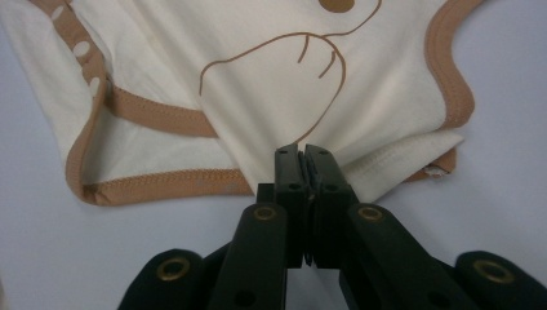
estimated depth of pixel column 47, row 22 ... 147 mm
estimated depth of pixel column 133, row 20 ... 147 mm
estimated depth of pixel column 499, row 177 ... 111 mm
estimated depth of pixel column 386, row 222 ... 67 mm
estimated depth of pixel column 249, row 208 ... 74 mm
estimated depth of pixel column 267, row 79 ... 130 mm
